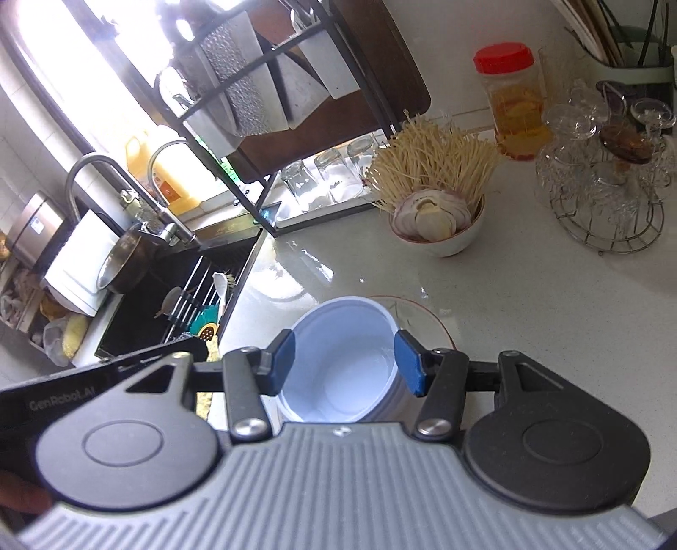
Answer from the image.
Input: Is it the point at (476, 59) or the point at (536, 273) that's closer to the camera?
Output: The point at (536, 273).
Input: Please tell me the depth of the point at (331, 311) as seen from the camera. (in millimeters) A rough figure will do.
Output: 283 mm.
Input: How far does the point at (603, 358) lie from the point of view of this shot? (in millimeters) A rough figure will do.
Output: 208 mm.
Input: please estimate depth for the point at (447, 184)
(in millimeters) A rough figure will do.
Output: 333 mm.
Input: Tell me the distance from the camera to the point at (525, 80). (in millimeters) A rough figure will do.
Output: 331 mm.
Input: The point at (308, 267) is how far from the camera? (in millimeters) A rough figure will do.
Output: 498 mm.
